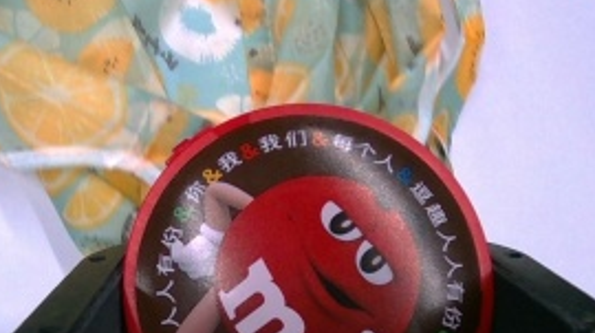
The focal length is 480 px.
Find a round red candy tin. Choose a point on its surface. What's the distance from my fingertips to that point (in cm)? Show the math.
Where the fingertips would meet: pixel (297, 265), depth ~ 11.2 cm
Round red candy tin: pixel (309, 276), depth ~ 8.1 cm
Ahead = object depth - fingertip depth = 8.1 - 11.2 = -3.1 cm
Right of the fingertips ~ 0.0 cm
Down from the fingertips ~ 0.0 cm
Total distance = sqrt(ahead**2 + right**2 + down**2) = sqrt((-3.1)**2 + 0.0**2 + 0.0**2) = 3.1 cm
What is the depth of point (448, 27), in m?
0.232
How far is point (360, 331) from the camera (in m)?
0.081
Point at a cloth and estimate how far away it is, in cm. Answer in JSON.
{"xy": [69, 69], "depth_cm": 19.1}
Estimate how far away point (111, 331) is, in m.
0.077
